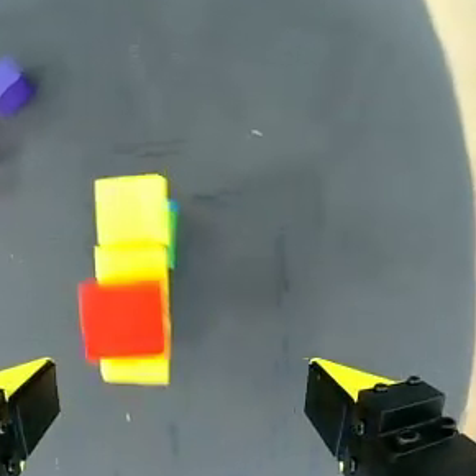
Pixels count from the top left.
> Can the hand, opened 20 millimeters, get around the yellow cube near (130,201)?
no
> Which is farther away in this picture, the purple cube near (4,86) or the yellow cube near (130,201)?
the purple cube
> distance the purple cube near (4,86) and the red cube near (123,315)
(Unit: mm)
195 millimeters
